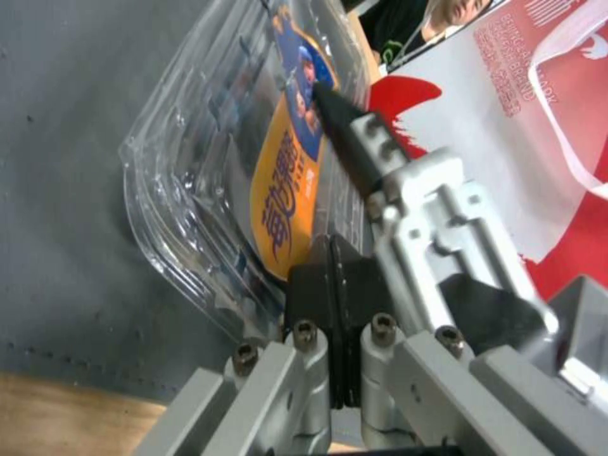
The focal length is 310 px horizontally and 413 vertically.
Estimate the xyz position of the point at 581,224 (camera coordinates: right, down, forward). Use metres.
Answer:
(0.194, -0.004, 0.214)

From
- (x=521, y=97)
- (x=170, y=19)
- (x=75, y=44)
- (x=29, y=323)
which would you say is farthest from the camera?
(x=521, y=97)

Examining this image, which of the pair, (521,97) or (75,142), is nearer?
(75,142)

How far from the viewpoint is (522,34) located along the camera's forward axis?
0.282m

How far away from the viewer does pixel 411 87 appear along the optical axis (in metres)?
0.330

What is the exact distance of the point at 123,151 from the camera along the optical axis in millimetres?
97

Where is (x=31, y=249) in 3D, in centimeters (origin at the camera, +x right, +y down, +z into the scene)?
(-6.2, 0.3, 7.0)

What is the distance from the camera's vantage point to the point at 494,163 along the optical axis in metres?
0.258

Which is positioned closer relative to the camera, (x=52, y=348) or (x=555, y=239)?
(x=52, y=348)

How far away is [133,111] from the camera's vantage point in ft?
0.342

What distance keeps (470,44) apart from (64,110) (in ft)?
1.139

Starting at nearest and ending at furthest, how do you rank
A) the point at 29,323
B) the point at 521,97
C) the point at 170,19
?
the point at 29,323, the point at 170,19, the point at 521,97

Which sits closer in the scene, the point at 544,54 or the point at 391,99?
the point at 544,54

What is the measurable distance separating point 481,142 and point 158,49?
261 mm

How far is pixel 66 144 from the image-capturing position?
81mm

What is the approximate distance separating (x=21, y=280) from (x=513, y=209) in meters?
0.286

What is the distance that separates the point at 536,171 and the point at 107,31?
11.08 inches

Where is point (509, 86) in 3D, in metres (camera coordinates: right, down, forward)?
(0.183, -0.096, 0.271)

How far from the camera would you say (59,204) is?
0.077m

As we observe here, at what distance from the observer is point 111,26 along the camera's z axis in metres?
0.103

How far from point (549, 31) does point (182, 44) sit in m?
0.310

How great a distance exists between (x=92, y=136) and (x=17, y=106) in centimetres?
1.7

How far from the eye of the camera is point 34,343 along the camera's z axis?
0.069 metres
